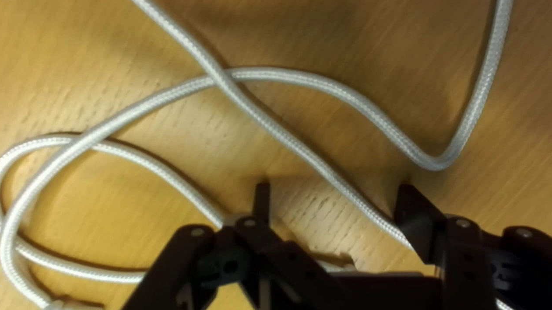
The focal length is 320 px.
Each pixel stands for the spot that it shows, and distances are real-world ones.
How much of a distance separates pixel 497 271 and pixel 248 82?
124 millimetres

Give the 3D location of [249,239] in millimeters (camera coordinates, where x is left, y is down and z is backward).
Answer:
(9, 29, -111)

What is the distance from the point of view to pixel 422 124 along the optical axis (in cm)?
15.6

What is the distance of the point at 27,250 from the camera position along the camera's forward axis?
0.17 metres

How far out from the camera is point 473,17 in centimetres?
14.4

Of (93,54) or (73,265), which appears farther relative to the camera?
(73,265)

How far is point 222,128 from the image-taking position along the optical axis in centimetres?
15.6

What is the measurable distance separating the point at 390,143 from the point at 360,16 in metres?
0.06

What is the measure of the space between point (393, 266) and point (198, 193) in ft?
0.37

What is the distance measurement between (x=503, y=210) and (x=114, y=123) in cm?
19.9

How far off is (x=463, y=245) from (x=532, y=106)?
0.10 m

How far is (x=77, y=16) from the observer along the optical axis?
14.3 cm

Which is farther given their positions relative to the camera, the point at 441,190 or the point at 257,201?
the point at 441,190

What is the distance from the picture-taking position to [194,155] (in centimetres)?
15.9

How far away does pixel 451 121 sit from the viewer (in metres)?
0.16

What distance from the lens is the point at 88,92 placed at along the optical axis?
0.498ft

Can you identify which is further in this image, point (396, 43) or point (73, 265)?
point (73, 265)

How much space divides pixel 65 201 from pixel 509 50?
0.23 metres

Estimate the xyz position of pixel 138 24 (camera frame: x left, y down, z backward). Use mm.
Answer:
(62, -59, -144)

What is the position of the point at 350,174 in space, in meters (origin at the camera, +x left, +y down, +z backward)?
(-0.038, 0.010, -0.162)

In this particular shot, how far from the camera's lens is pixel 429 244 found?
132mm
